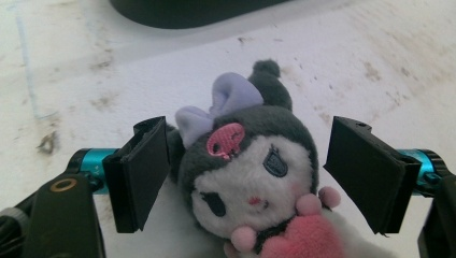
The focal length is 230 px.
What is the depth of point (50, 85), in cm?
17.5
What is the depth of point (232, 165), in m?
0.087
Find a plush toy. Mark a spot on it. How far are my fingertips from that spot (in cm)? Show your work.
Where the fingertips would meet: at (248, 144), depth ~ 11.4 cm
Plush toy: at (242, 151), depth ~ 8.7 cm
Ahead = object depth - fingertip depth = 8.7 - 11.4 = -2.7 cm
Right of the fingertips ~ -0.4 cm
Down from the fingertips ~ 0.1 cm
Total distance = sqrt(ahead**2 + right**2 + down**2) = sqrt((-2.7)**2 + (-0.4)**2 + 0.1**2) = 2.7 cm
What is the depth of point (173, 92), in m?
0.177
